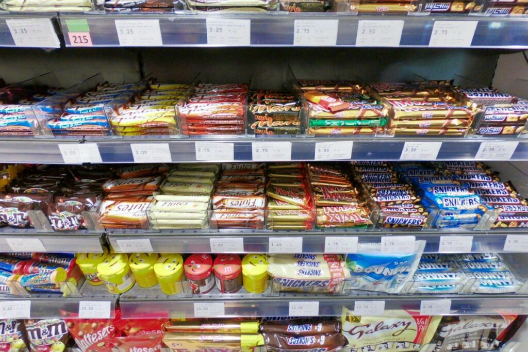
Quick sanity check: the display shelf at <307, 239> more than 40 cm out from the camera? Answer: Yes
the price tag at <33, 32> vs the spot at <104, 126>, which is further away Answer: The spot at <104, 126>
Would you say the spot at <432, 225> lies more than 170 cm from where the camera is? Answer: No
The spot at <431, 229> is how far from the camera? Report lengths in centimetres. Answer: 67.6 cm
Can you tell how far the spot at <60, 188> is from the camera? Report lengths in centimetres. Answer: 70.6 cm
